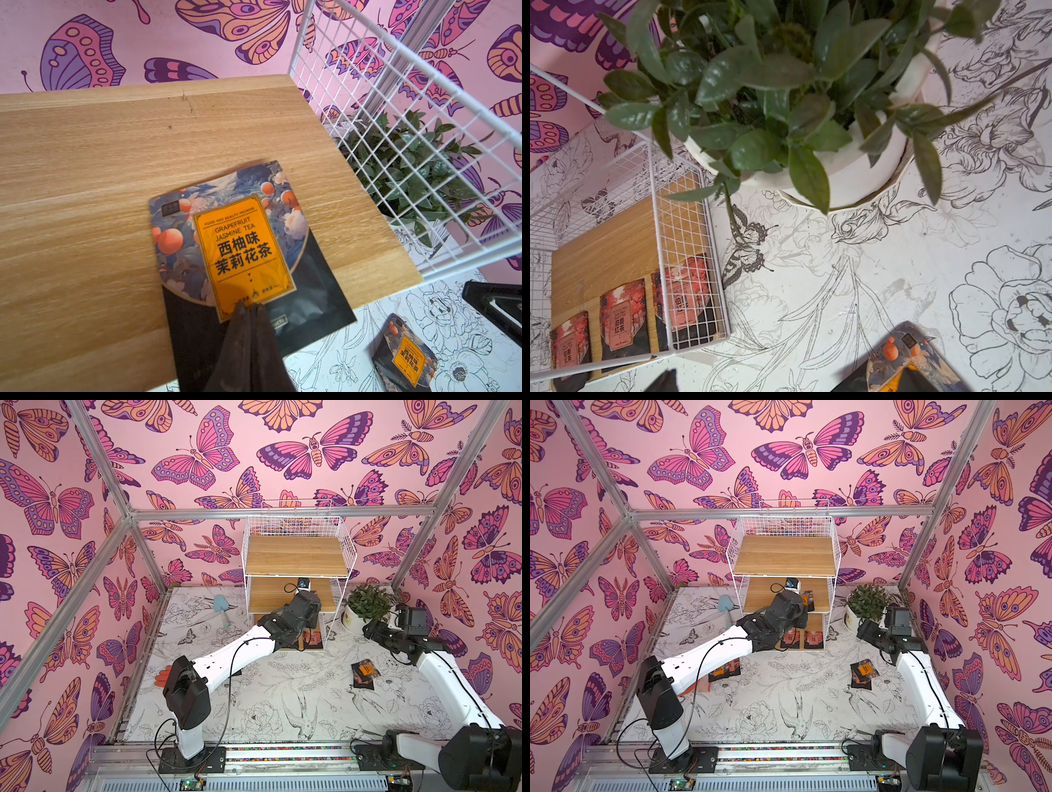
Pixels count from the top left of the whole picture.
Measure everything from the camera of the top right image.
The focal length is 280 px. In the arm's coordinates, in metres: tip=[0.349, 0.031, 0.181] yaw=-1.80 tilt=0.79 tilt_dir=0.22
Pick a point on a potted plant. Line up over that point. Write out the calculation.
Potted plant: pixel (784, 72)
Where the gripper would land: (866, 334)
Error right in the image ≈ 0.007 m (measured parallel to the ground, though from here the point appears left of the landing spot)
Error up in the image ≈ 0.098 m
Image right, in the arm's axes = (cos(yaw), sin(yaw)) = (cos(-1.80), sin(-1.80)) = (-0.227, -0.974)
Image up, in the arm's axes = (-sin(yaw), cos(yaw)) = (0.974, -0.227)
Move = error right × image right + error up × image up = 0.007 × (-0.227, -0.974) + 0.098 × (0.974, -0.227) = (0.094, -0.029) m
Target = tip + move = (0.349, 0.031) + (0.094, -0.029) = (0.443, 0.002) m
Length of the move = √(0.094² + (-0.029)²) = 0.098 m
Already lined up (within 0.02 m)? 0.098 ≥ 0.02, so no
